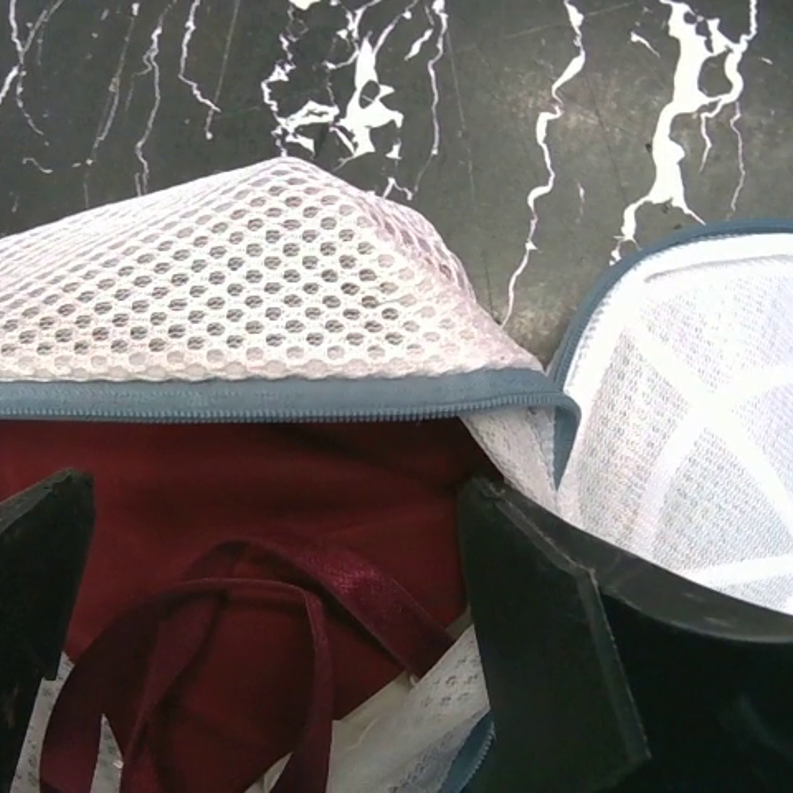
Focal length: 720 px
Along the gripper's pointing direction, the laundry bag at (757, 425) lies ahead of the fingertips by 4.5 centimeters.
